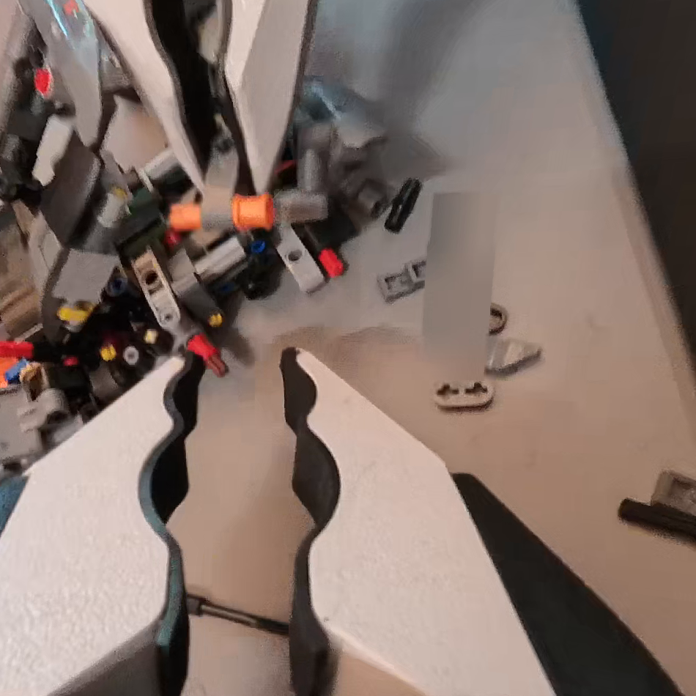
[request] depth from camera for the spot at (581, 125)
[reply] About 0.195 m
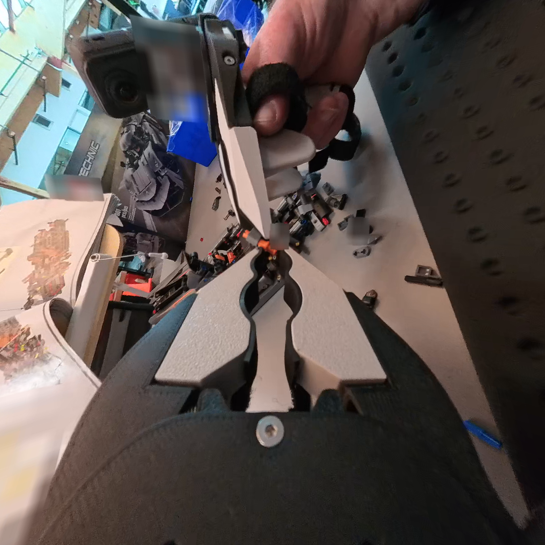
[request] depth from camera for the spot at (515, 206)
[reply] About 0.125 m
